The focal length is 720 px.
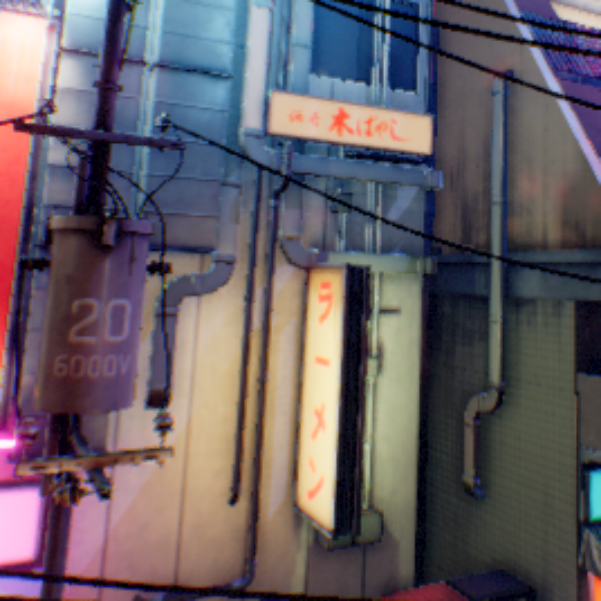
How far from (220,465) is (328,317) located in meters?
2.57

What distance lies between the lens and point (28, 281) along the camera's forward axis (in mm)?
9706

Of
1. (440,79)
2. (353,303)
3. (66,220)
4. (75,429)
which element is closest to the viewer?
(66,220)

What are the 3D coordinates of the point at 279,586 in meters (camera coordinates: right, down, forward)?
(-0.18, 3.87, 11.37)

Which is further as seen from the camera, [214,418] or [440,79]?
[440,79]

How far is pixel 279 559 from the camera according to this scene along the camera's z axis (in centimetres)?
1134

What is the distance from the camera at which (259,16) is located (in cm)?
1032

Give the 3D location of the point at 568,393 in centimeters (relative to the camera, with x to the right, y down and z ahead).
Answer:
(421, 140, 1120)

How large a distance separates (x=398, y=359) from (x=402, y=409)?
0.77 metres

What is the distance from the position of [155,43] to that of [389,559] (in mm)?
8489

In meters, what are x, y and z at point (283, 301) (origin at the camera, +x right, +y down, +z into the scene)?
(-0.20, -0.07, 11.13)

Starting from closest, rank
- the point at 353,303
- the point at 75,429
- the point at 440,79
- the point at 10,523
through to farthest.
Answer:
the point at 75,429 → the point at 353,303 → the point at 10,523 → the point at 440,79

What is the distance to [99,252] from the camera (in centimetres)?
643

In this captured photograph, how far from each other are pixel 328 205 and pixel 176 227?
8.17ft

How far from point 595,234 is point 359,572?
622 centimetres

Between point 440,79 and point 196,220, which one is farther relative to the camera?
point 440,79

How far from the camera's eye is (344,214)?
11303 mm

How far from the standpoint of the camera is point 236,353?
10933 millimetres

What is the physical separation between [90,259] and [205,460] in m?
5.11

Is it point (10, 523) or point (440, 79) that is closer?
point (10, 523)

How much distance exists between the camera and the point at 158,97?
983cm

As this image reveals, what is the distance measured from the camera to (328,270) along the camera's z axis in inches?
403

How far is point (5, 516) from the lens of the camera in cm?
1044
